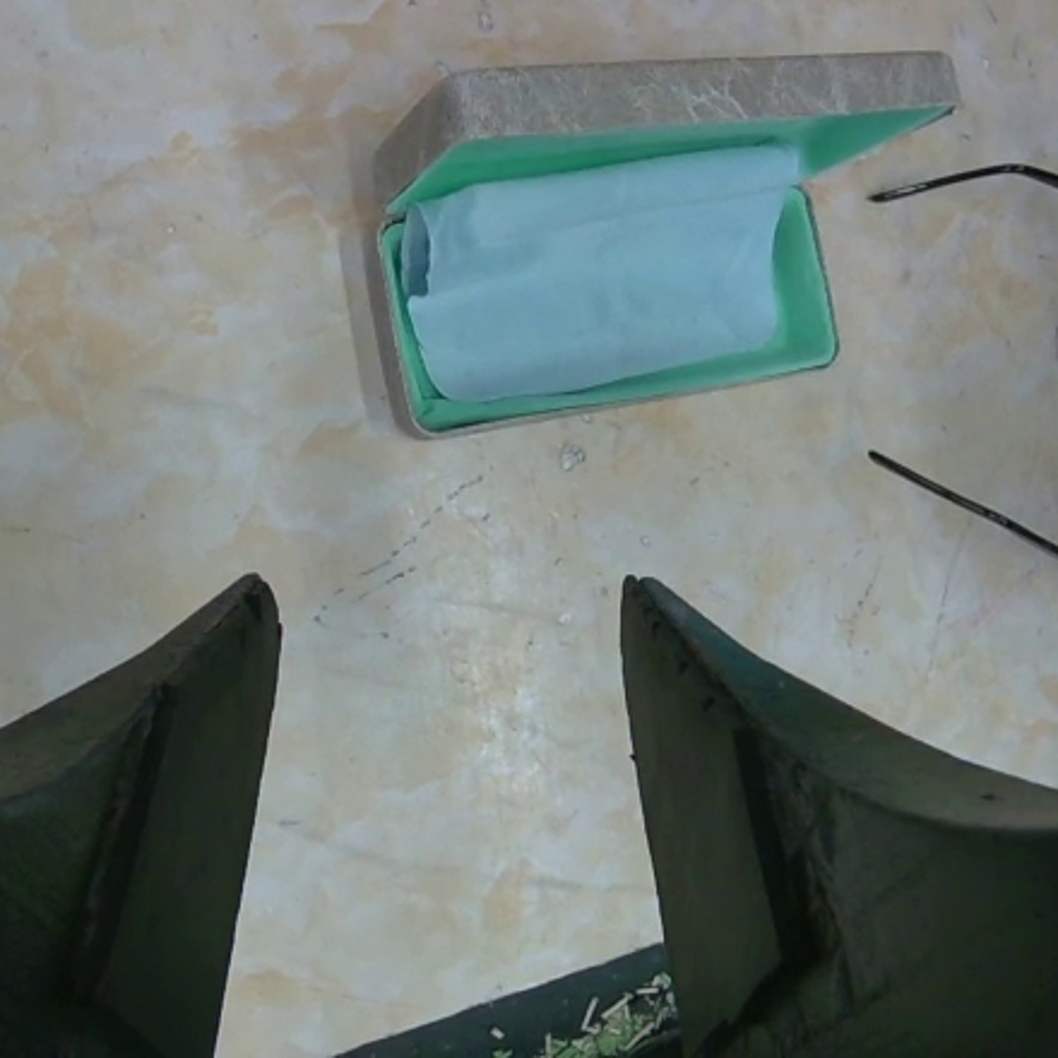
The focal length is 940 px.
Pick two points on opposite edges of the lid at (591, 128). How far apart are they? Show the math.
Physical size ≈ 16.1 cm
Edge pixels: (382, 146), (957, 98)
Size in pixels = sqrt((957 - 382)^2 + (146 - 98)^2) = 577 px
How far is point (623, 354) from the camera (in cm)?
31.1
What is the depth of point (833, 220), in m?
0.349
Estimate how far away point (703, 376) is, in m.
0.316
